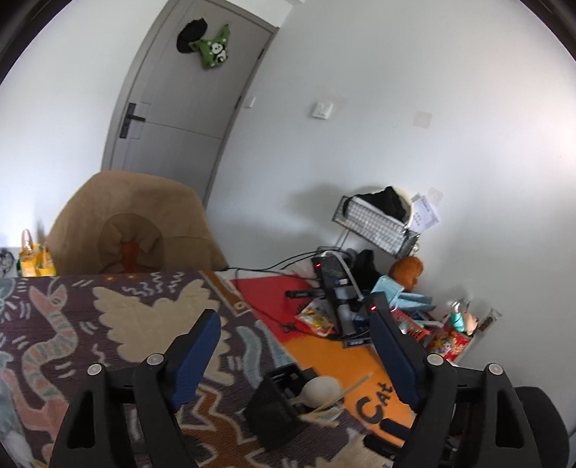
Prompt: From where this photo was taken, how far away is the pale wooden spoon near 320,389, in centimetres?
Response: 19.7 cm

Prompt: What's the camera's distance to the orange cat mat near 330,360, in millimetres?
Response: 417 mm

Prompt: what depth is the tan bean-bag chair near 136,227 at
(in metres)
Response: 0.544 m

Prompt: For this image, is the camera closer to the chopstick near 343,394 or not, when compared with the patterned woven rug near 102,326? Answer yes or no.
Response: Yes

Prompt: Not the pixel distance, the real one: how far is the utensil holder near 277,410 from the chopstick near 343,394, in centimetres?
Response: 7.3 cm

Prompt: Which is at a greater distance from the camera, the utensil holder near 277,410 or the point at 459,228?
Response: The point at 459,228

